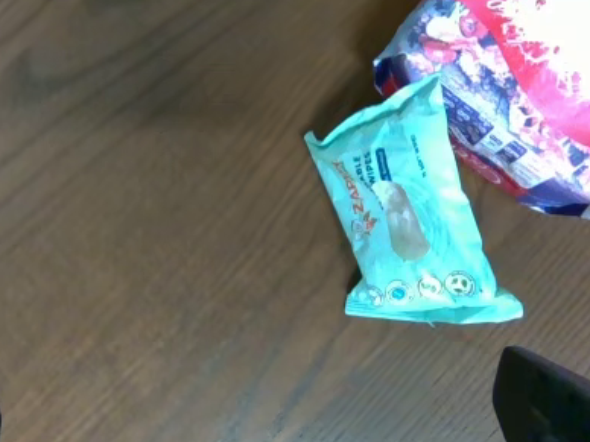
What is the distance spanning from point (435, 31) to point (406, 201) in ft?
0.275

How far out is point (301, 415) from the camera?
278mm

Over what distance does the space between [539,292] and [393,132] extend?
124mm

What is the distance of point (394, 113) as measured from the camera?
26.0 cm

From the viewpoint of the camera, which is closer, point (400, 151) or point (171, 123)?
point (400, 151)

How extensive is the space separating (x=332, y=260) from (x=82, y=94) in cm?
18.9

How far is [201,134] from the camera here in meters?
0.300

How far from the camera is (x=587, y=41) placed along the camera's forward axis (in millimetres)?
244

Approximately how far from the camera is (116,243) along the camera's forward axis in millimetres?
290

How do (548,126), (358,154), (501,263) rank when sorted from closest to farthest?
(548,126) → (358,154) → (501,263)

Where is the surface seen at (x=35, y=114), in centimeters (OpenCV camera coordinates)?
(-16.8, -6.9, 30.1)

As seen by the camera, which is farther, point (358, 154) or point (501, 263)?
point (501, 263)

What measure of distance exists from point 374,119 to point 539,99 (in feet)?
0.246

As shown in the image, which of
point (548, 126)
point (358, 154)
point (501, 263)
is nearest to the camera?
point (548, 126)

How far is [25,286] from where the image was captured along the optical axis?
285 mm

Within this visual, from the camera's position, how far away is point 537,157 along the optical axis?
24.5 cm

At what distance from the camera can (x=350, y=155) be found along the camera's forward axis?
272 millimetres

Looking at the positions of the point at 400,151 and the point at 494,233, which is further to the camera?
the point at 494,233

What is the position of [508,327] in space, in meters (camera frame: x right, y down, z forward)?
(0.116, 0.059, 0.287)

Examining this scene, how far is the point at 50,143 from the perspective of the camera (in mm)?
298

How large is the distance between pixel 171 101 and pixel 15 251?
0.136 metres

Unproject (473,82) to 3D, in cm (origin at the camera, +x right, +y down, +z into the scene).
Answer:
(8.3, -6.6, 24.6)

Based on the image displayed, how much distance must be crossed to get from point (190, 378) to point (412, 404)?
12.5 centimetres
